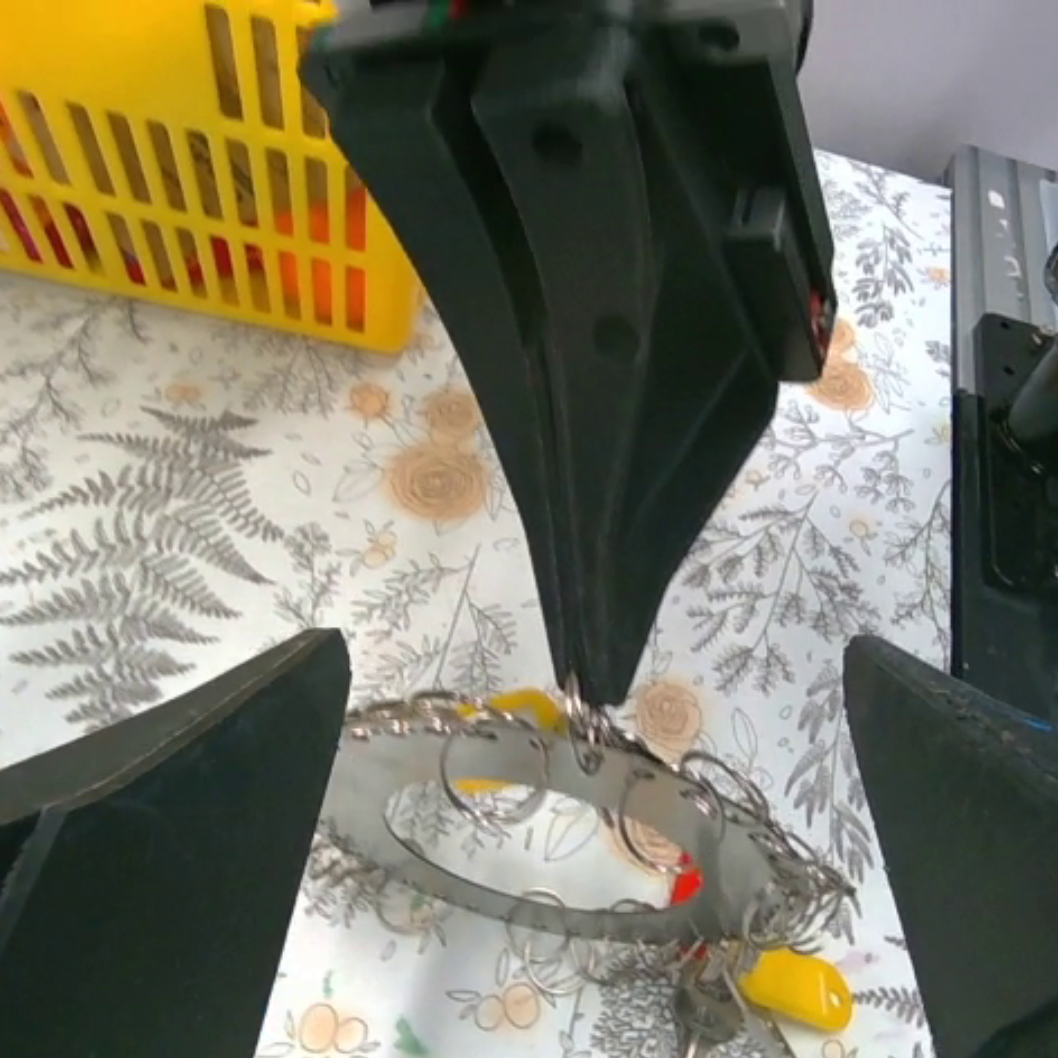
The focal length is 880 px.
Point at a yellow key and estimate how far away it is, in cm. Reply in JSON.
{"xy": [801, 987], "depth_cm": 27.6}
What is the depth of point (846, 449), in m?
0.440
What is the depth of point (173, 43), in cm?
28.9
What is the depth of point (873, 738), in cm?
13.2
